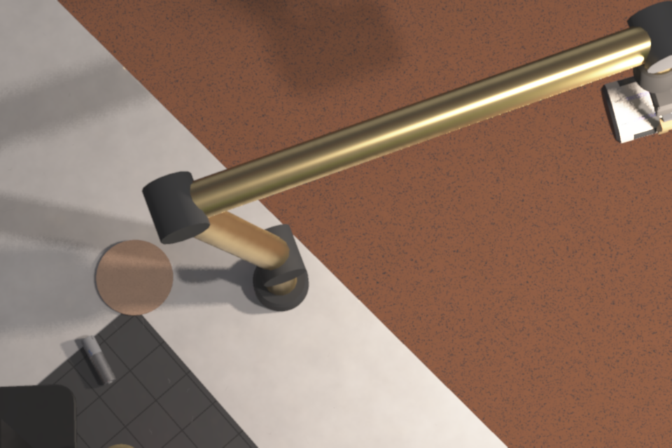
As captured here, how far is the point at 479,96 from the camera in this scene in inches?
92.10

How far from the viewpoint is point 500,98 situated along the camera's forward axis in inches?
92.22

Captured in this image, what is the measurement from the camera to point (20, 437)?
271.0 cm

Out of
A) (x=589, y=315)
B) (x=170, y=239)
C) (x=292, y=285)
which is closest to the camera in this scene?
(x=170, y=239)

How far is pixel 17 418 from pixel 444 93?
0.812m

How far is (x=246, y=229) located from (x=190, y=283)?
1.313 feet

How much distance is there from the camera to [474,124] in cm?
384.2

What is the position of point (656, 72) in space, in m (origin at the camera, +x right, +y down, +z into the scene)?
(0.350, -0.165, 2.402)

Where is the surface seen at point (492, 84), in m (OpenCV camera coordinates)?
(0.167, -0.149, 2.345)

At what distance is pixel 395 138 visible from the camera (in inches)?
91.64

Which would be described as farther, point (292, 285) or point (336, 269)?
point (336, 269)

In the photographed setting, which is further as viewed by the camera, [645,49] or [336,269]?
[336,269]

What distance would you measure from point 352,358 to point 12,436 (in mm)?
471

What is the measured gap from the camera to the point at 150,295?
287.3 centimetres

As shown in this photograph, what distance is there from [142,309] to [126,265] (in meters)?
0.062

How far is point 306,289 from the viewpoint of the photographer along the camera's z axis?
2847mm

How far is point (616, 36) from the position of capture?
7.768 ft
